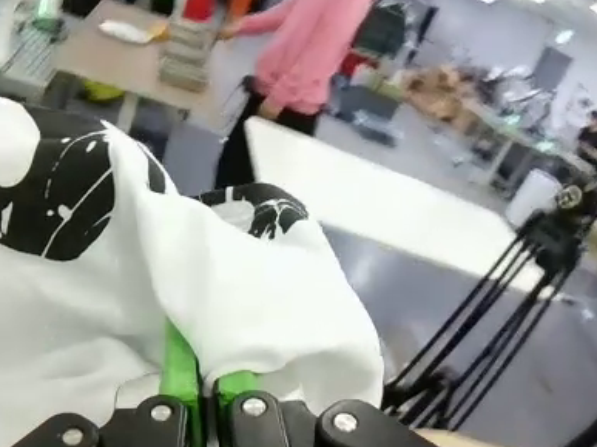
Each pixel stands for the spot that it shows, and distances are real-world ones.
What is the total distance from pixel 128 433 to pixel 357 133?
5018 mm

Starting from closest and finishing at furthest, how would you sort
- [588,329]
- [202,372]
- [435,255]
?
[202,372], [435,255], [588,329]

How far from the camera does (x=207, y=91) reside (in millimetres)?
1931

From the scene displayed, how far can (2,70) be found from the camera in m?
1.684

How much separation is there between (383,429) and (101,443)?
2.04 inches

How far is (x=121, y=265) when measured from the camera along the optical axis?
14.0cm

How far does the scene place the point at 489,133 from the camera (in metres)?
5.946

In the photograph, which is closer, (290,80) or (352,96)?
(290,80)

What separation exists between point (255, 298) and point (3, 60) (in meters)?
1.974

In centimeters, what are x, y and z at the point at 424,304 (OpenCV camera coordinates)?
(75.4, 48.0, 326.3)

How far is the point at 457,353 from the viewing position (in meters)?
2.982

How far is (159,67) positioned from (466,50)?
15.522ft

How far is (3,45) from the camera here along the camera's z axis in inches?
65.95

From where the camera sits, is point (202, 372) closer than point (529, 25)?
Yes

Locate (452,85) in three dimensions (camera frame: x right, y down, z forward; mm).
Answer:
(1732, -1504, 5956)

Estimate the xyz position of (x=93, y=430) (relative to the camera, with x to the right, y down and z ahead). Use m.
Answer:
(-0.037, 0.039, 0.094)

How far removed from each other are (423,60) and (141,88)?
4.924m

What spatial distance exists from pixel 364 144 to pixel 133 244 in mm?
4815

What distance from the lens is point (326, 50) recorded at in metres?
2.128

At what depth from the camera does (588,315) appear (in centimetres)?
421.8

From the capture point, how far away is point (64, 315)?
0.144 meters

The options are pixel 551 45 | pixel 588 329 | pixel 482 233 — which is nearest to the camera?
pixel 482 233

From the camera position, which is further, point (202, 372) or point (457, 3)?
point (457, 3)
